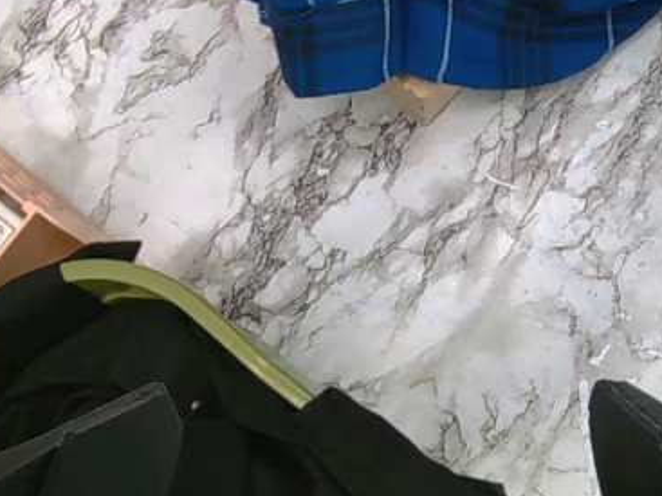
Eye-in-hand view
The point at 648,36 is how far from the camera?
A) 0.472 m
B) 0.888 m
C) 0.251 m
A) 0.472 m
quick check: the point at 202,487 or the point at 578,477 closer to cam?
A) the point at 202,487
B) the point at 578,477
A) the point at 202,487
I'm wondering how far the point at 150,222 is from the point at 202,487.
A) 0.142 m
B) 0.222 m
B) 0.222 m
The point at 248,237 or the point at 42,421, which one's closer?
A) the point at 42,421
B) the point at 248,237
A) the point at 42,421
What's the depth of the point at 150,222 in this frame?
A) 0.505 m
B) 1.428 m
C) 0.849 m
A) 0.505 m
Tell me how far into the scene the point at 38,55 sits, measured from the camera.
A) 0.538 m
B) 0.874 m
A) 0.538 m
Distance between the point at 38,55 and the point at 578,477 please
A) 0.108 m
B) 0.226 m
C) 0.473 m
C) 0.473 m
